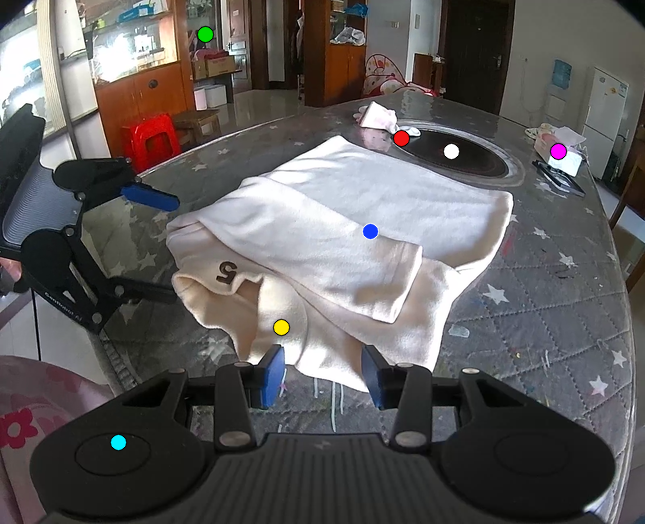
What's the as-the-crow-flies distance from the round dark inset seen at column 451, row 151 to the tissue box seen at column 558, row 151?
10.9in.
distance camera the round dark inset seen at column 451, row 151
18.8in.
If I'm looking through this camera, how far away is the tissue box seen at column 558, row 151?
17.7in.
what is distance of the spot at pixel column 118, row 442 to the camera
1.8in.
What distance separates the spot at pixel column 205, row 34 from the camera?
122.1in.
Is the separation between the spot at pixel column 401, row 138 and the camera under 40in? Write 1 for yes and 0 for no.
1
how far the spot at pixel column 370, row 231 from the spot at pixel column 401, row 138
13.8in.
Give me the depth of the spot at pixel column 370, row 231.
9.9in.
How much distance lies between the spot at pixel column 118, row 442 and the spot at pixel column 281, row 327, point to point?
5.5in.
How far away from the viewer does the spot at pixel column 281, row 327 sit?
7.2in.
